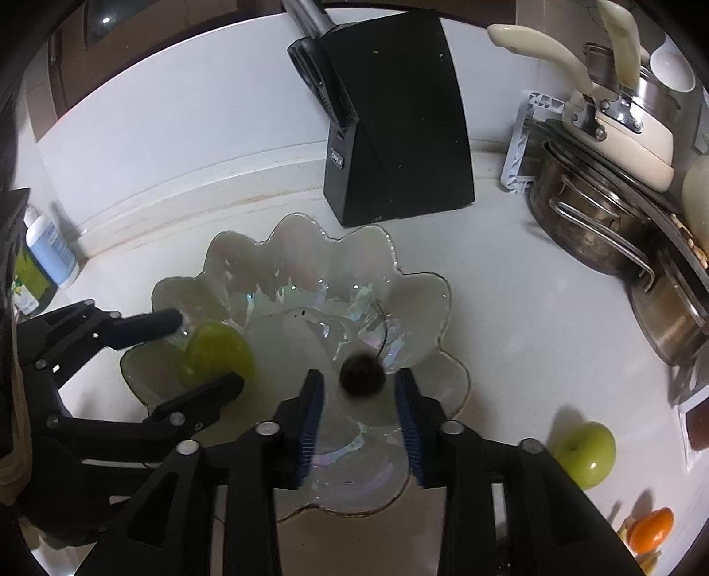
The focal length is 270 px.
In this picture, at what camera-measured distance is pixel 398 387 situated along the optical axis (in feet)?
0.349

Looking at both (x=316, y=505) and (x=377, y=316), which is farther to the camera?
(x=377, y=316)

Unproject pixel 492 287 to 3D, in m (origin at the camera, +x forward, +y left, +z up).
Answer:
(0.231, -0.124, 0.016)

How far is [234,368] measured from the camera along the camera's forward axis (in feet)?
0.464

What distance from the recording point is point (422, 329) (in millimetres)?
149

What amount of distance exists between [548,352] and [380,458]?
174 mm

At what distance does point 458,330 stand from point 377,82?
212mm

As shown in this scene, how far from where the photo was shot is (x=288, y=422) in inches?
3.22

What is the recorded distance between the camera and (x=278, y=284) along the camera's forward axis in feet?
0.660

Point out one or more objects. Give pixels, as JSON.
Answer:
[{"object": "glass bowl", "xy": [248, 257]}]

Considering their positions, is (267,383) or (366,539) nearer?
(366,539)

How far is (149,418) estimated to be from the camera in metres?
0.082

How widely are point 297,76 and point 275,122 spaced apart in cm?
6.6

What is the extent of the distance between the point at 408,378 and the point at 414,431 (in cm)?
3.1

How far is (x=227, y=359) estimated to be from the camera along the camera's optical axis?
0.463 ft

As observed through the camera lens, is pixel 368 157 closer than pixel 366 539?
No

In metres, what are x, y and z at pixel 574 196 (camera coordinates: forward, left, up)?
(0.218, -0.245, 0.122)

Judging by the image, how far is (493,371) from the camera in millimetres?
182
